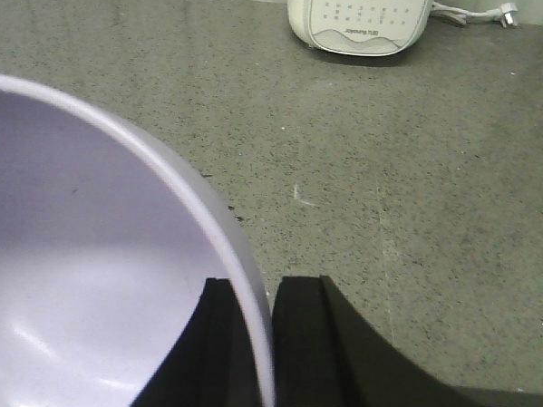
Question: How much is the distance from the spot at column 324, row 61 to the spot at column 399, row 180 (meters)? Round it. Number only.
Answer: 0.25

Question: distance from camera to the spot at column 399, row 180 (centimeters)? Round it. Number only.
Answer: 50

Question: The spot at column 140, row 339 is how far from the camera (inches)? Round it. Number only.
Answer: 6

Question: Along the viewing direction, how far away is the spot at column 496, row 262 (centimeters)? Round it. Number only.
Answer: 44

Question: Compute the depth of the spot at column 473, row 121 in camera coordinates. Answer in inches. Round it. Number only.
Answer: 23

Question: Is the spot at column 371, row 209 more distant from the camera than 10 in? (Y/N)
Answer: Y

